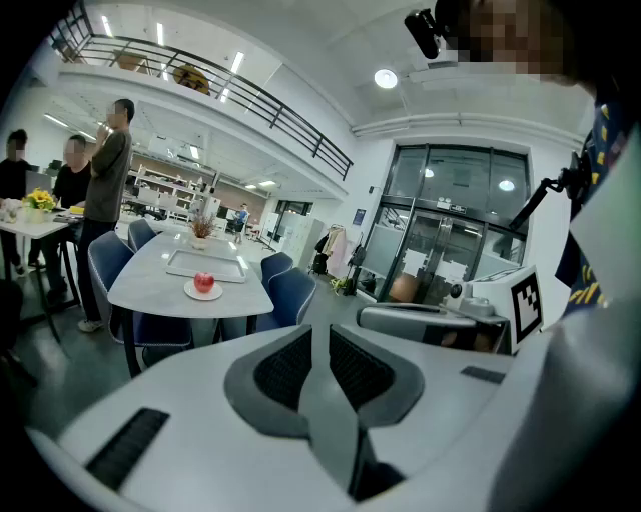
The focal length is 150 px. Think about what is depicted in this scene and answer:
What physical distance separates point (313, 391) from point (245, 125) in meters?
4.007

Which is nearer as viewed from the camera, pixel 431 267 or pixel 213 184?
pixel 213 184

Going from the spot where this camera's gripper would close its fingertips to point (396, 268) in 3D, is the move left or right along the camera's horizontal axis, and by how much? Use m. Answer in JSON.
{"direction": "right", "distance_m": 1.774}

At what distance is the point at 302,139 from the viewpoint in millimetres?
3200

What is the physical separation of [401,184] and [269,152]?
10.770 ft

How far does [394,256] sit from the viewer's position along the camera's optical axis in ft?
10.972

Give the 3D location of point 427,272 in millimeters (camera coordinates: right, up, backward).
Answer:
(2271, -391, -2785)

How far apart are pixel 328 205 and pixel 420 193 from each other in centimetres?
270.9

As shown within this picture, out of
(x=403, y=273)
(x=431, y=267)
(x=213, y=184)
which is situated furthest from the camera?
(x=403, y=273)

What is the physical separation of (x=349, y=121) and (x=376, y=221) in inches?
130.78

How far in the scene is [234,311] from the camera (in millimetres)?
492

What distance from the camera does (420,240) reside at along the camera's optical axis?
300.4 cm

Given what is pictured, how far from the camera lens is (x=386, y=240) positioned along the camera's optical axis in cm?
357.2

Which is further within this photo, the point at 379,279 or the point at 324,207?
the point at 324,207

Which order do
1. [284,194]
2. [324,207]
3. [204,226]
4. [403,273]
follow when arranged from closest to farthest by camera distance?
[204,226] < [403,273] < [324,207] < [284,194]

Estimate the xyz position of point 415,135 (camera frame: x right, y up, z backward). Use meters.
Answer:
(2.493, 3.091, -2.942)

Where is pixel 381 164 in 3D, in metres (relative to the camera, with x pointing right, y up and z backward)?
(1.699, 2.465, -3.637)

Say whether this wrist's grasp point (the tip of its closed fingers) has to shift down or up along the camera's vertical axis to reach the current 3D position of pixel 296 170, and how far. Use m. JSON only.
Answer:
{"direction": "up", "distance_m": 1.976}

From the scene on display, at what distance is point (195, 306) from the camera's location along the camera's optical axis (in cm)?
41.6

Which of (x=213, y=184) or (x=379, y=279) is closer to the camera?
(x=213, y=184)

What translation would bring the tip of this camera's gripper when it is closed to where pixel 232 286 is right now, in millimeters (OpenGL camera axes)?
(-417, -101, -544)

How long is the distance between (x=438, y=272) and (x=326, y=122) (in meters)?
4.680

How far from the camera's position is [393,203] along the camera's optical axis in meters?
3.542

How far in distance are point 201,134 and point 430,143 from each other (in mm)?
5613

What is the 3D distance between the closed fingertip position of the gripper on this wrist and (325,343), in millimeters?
1968

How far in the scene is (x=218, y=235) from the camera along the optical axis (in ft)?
15.878

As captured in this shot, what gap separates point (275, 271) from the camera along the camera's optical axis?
123.9 centimetres
